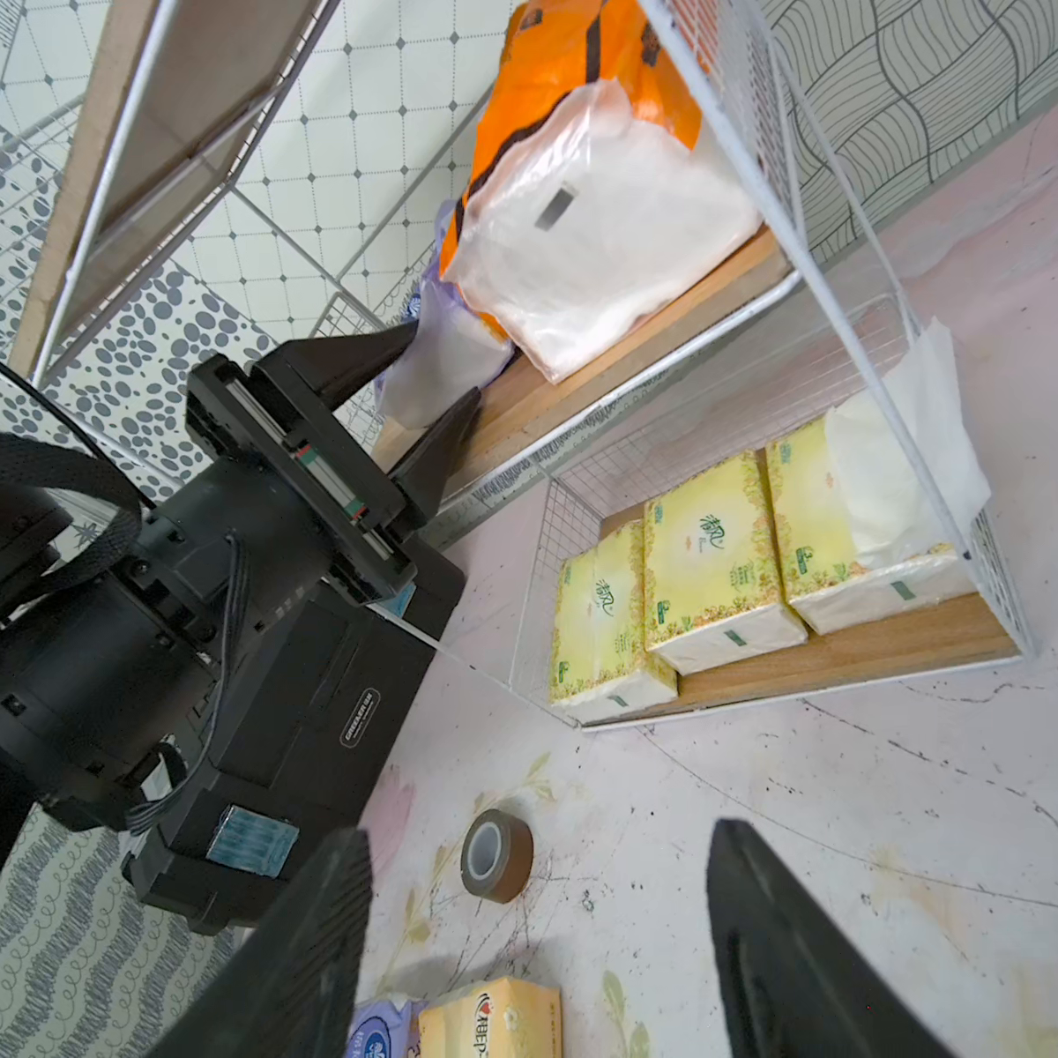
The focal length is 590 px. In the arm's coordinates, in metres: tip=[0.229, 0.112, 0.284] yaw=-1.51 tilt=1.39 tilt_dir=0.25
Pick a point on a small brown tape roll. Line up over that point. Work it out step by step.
Small brown tape roll: pixel (497, 853)
Where the gripper would land: below the picture
Offset right in the picture ≈ -0.280 m
Offset up in the picture ≈ 0.141 m
Picture right, in the arm's axes = (cos(yaw), sin(yaw)) = (cos(-1.51), sin(-1.51)) = (0.061, -0.998)
Picture up, in the arm's axes = (-sin(yaw), cos(yaw)) = (0.998, 0.061)
Move = offset right × picture right + offset up × picture up = -0.280 × (0.061, -0.998) + 0.141 × (0.998, 0.061) = (0.124, 0.288) m
Goal = tip + move = (0.229, 0.112) + (0.124, 0.288) = (0.353, 0.400) m
Distance to move = √(0.124² + 0.288²) = 0.314 m
Lined up before the move (within 0.02 m)? 0.314 ≥ 0.02, so no
